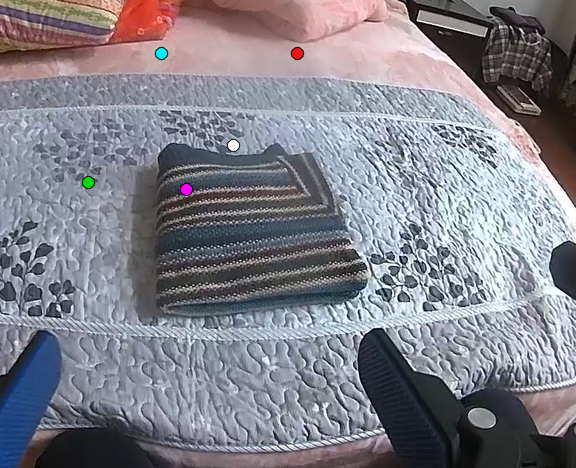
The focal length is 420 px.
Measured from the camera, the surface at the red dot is 103.4 centimetres away.
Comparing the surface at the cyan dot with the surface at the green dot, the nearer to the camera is the surface at the green dot.
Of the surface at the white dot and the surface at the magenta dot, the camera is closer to the surface at the magenta dot.
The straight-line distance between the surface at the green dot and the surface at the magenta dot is 18.6 centimetres.
